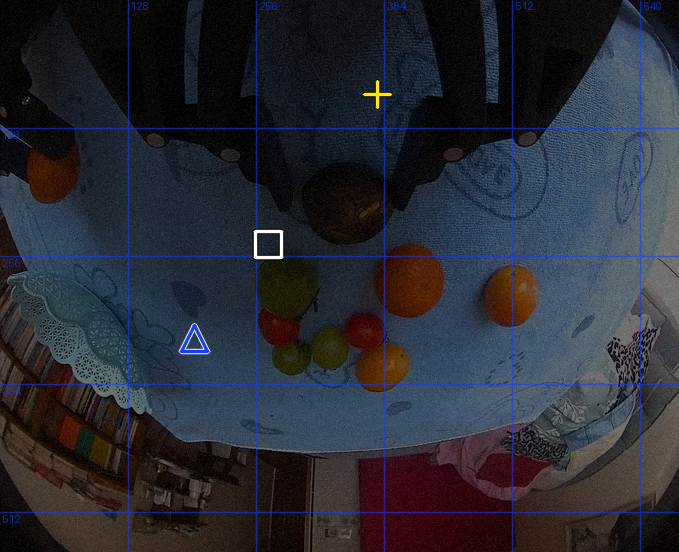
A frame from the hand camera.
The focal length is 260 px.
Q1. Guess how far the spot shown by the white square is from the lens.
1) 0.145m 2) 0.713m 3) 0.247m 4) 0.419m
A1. 1

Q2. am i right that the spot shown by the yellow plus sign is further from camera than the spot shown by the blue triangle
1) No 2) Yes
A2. 1

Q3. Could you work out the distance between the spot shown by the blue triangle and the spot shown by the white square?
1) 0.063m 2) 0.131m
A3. 2

